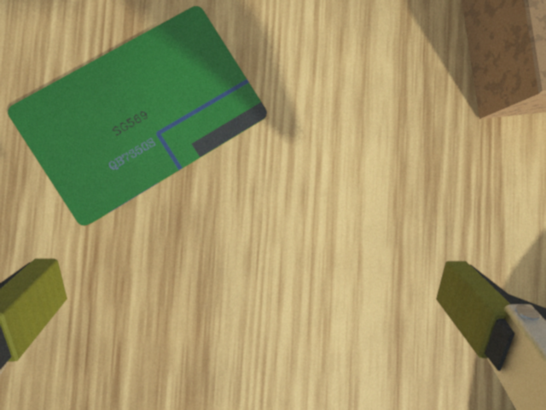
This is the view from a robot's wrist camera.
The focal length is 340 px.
Could you estimate how far the card at (137,114) is from the camera, in centimeters? Tell me briefly.
Answer: The depth at the card at (137,114) is 13.6 centimetres.
At what distance from the camera does the spot at pixel (190,39) appear, in centimeters? Tell me briefly.
Answer: The depth of the spot at pixel (190,39) is 14.0 centimetres.
What distance separates the spot at pixel (443,36) from the camera, in centimeters? Answer in a sentence.
Answer: The spot at pixel (443,36) lies at roughly 15.2 centimetres from the camera.
Compute the depth of the spot at pixel (374,386) in camera coordinates. Measure in centimeters. Answer in a sentence.
Answer: As far as I can tell, the spot at pixel (374,386) is 14.1 centimetres from the camera.
